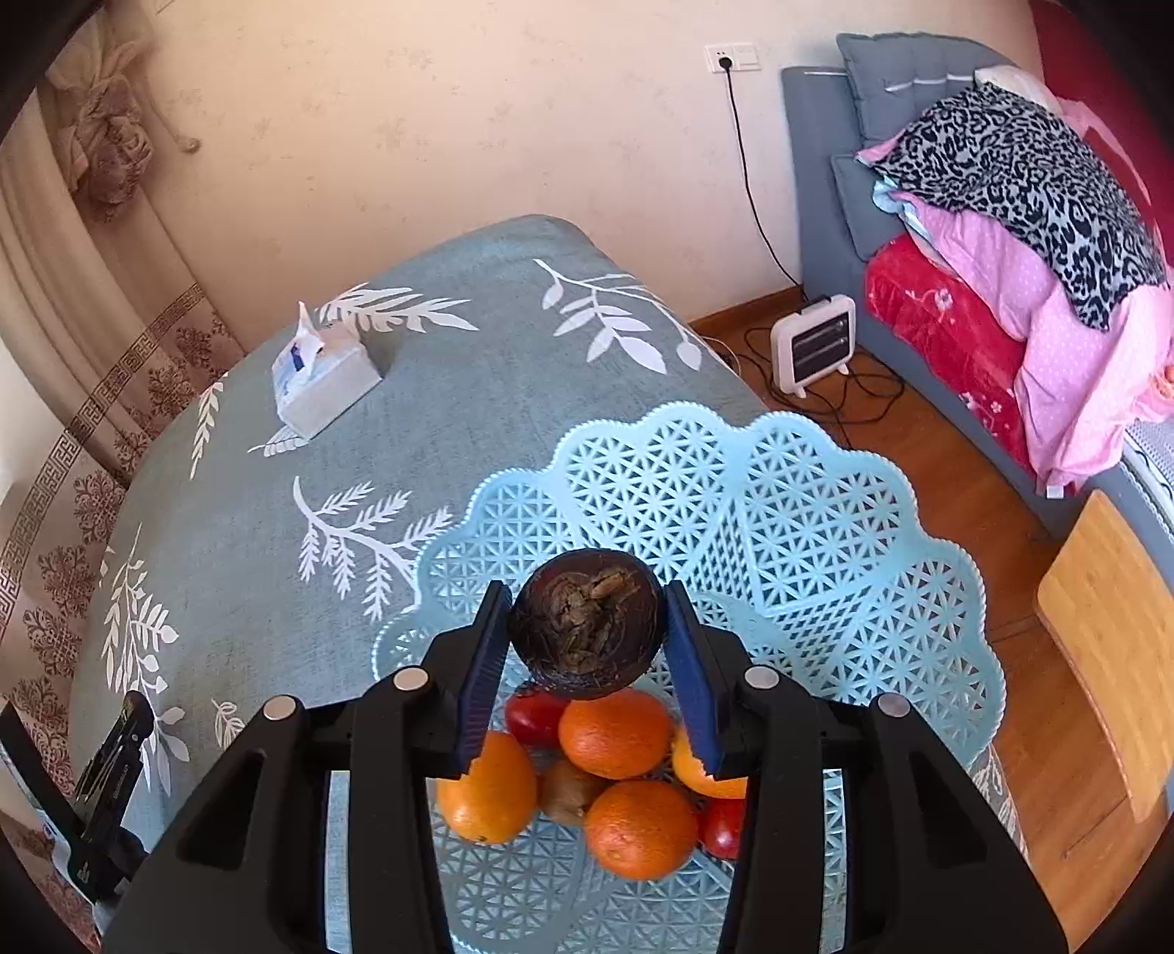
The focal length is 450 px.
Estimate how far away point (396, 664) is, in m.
0.158
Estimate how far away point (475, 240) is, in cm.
46.6
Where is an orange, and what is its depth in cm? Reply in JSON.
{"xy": [491, 803], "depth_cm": 11.8}
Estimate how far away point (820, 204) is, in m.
1.050
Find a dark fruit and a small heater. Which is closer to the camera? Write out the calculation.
Dark fruit: at (588, 614), depth ≈ 10.6 cm
Small heater: at (813, 343), depth ≈ 109.4 cm
Depths: 10.6 < 109.4
Closer: dark fruit
